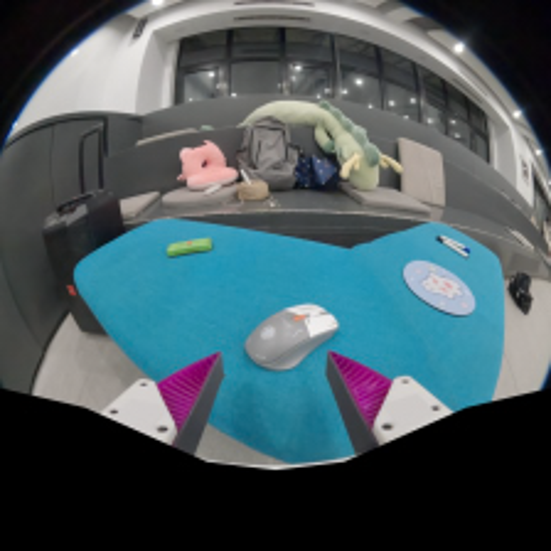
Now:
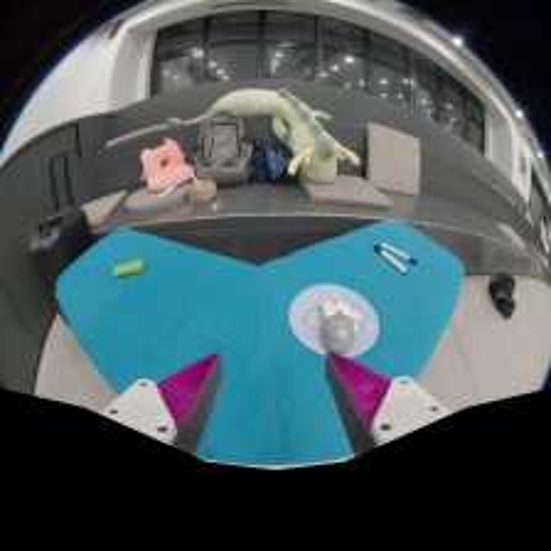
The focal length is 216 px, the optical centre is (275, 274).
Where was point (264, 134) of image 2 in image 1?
[306, 143]
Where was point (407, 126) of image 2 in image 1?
[425, 142]
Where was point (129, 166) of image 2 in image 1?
[161, 167]
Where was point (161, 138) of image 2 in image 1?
[200, 139]
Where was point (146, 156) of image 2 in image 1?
[185, 154]
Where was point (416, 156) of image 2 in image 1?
[440, 168]
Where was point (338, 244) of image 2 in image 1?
[408, 235]
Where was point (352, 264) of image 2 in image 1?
[428, 249]
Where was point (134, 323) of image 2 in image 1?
[215, 300]
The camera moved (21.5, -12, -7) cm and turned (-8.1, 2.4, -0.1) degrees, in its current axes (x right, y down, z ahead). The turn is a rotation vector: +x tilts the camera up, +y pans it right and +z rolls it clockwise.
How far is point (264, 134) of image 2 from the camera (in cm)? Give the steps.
In image 1: (306, 143)
Lens distortion: too large to triangulate
Depth by eye ≈ 107.8 cm
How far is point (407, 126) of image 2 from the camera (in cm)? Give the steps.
In image 1: (425, 142)
Lens distortion: too large to triangulate
Depth by eye ≈ 138.8 cm
